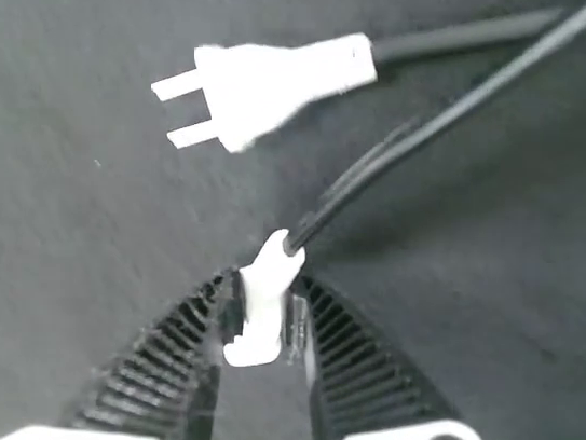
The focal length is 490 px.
**What's the camera's distance to the small white plug at <264, 277>?**
12.5 cm

**What's the range from the camera to pixel <469, 370>?**
13.6 cm

**From where this photo was taken, how far away is pixel <208, 2>?**
12.6 cm

**Kindly provide the distance between the small white plug at <264, 277> and pixel <85, 167>.**
6.8 cm

**Give an estimate of the distance between pixel <266, 412> and pixel <208, 2>.**
12.2 cm

